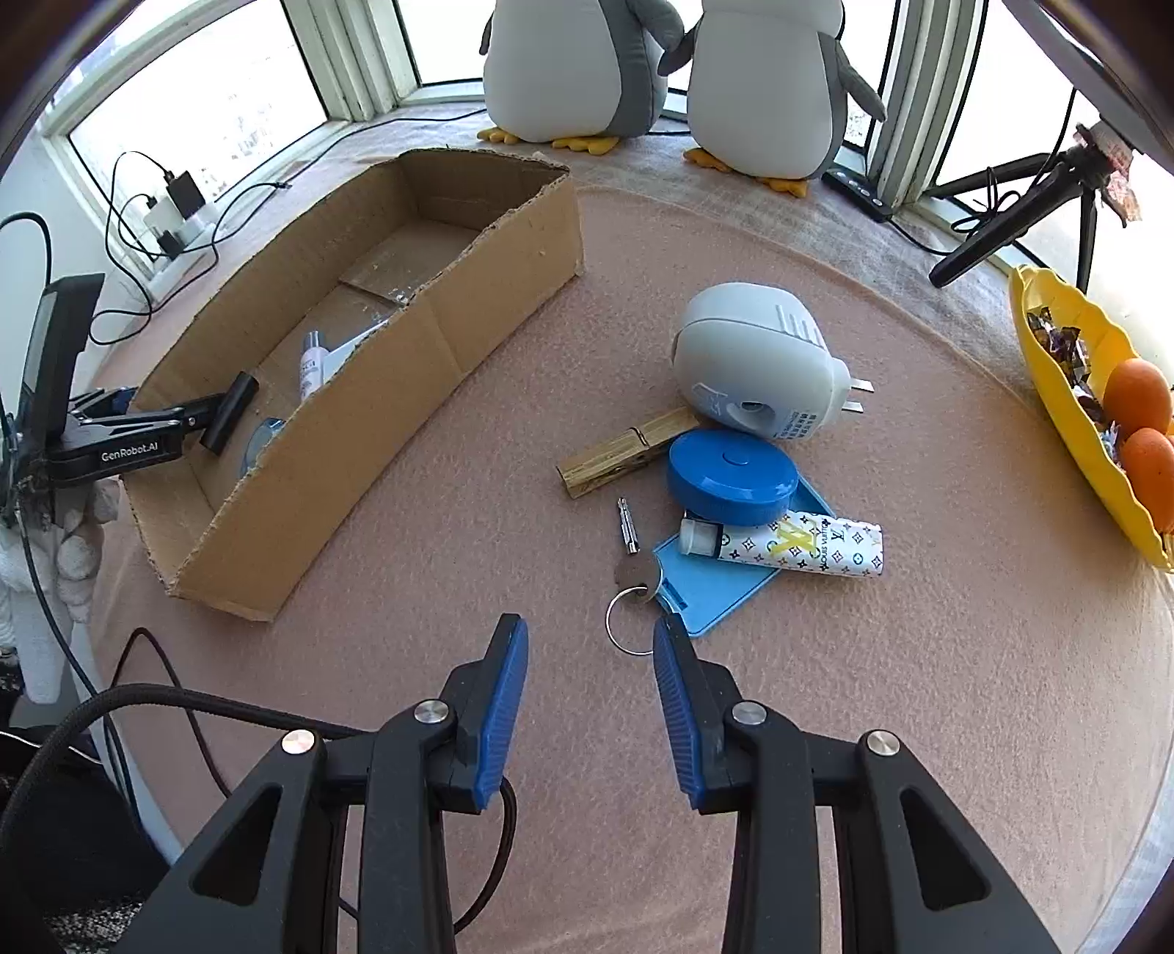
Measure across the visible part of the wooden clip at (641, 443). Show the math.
Real size ≈ 6.0 cm
Opposite edges: (563, 482), (696, 417)
Size in the image = √((696 - 563)² + (482 - 417)²) = 148 px
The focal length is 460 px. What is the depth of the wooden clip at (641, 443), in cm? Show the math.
Distance = focal length · real size / size in the image = 460 · 6.0 / 148 = 18.6 cm
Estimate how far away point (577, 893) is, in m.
0.126
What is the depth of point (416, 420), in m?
0.192
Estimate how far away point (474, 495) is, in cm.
18.8
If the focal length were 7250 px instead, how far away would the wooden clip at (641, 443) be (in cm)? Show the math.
Distance = focal length · real size / size in the image = 7250 · 6.0 / 148 = 293.9 cm
